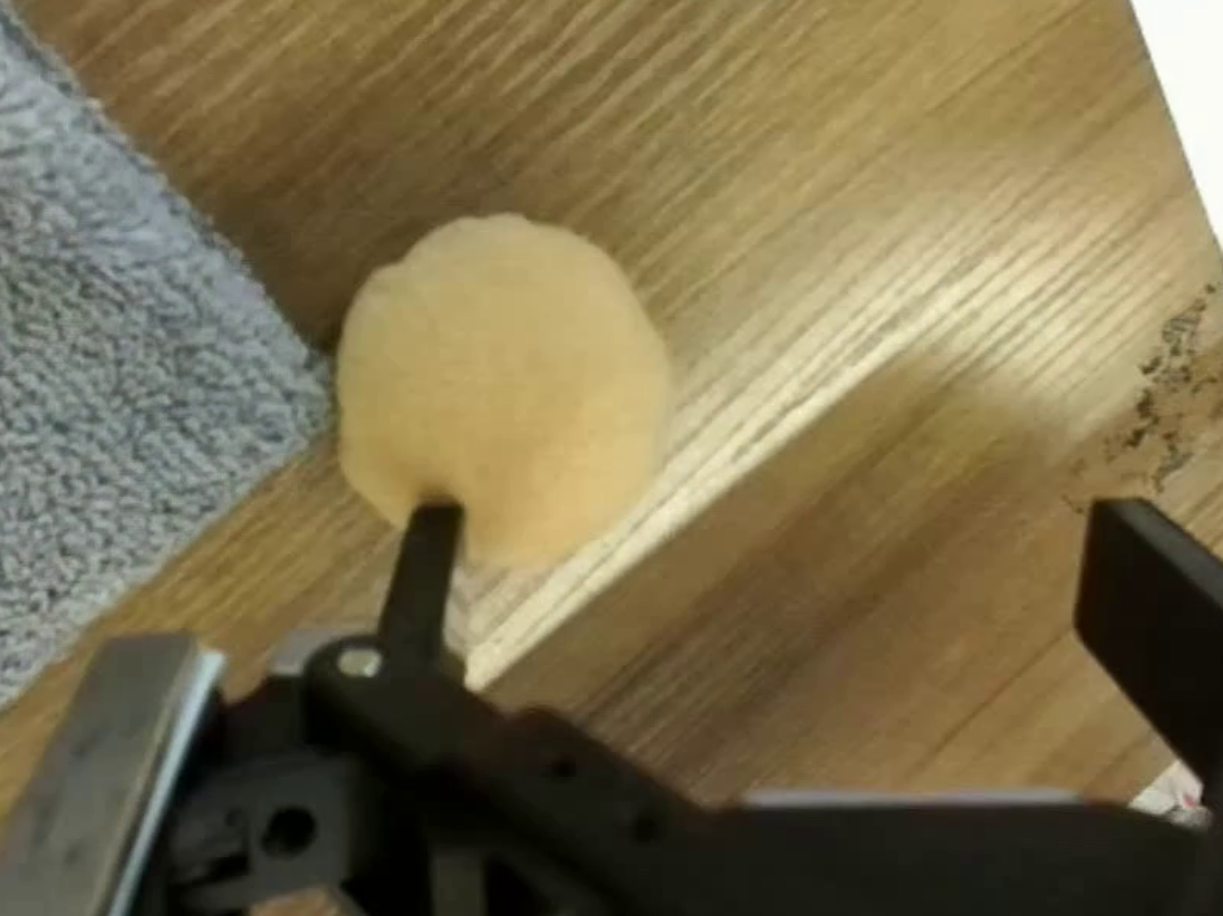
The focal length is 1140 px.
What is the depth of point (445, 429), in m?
0.161
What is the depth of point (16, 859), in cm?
8.8
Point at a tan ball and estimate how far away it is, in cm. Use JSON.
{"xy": [502, 376], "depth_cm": 15.9}
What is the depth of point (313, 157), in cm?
16.7
